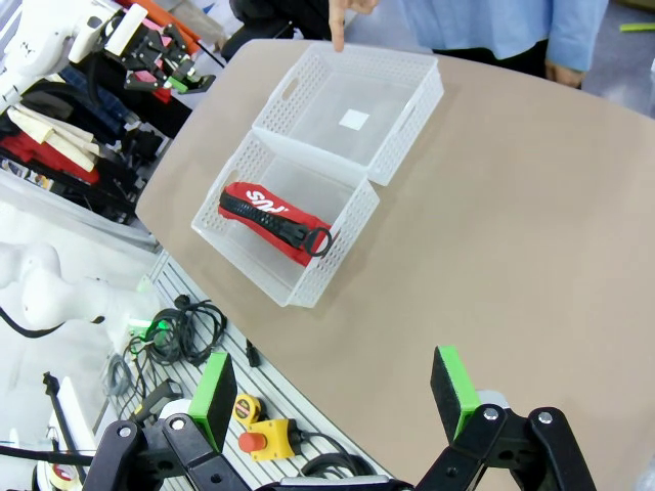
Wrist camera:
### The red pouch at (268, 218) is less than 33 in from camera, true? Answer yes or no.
yes

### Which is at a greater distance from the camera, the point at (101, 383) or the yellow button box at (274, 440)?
The point at (101, 383) is further.

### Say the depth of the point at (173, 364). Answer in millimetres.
The camera is 867 mm from the point at (173, 364).

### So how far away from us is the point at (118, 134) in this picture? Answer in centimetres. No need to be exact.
Roughly 175 cm.

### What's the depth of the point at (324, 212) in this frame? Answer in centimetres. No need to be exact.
Depth: 59 cm.

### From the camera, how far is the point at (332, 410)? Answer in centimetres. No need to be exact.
Around 48 cm.

